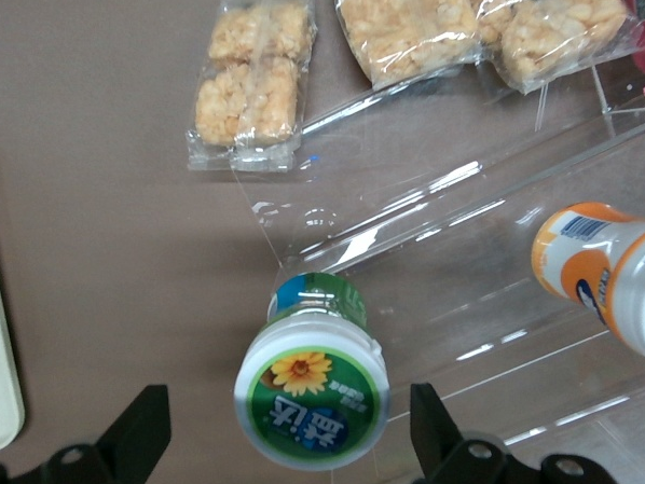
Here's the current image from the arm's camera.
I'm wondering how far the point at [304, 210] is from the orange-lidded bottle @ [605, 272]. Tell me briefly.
Looks like 19.2 centimeters.
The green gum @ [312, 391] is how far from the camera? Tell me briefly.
It's roughly 14.0 centimeters from the lens.
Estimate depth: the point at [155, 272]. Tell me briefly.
Depth: 31.3 centimeters.
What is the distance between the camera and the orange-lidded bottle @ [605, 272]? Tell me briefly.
That's 15.7 centimeters.
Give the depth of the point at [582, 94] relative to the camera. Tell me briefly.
The depth is 28.2 centimeters.
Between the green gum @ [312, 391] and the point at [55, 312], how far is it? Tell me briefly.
The distance is about 27.4 centimeters.
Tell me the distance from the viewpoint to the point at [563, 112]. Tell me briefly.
28.4 centimeters from the camera.
